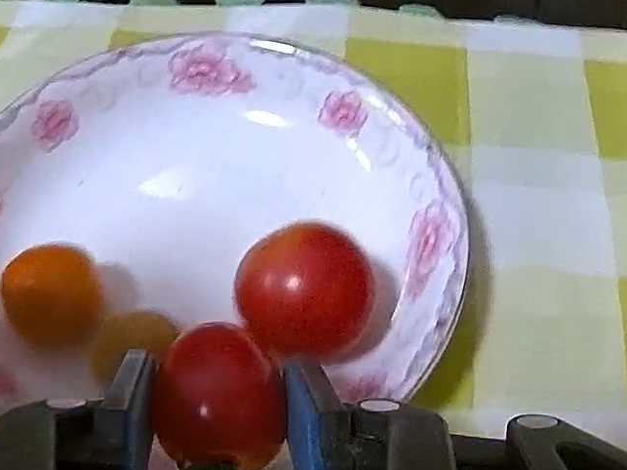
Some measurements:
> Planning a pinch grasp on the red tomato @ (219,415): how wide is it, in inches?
The real width of the red tomato @ (219,415) is roughly 1.0 inches.
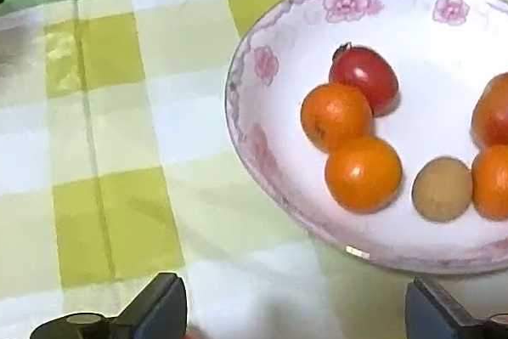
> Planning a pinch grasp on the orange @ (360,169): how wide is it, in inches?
The real width of the orange @ (360,169) is roughly 1.3 inches.
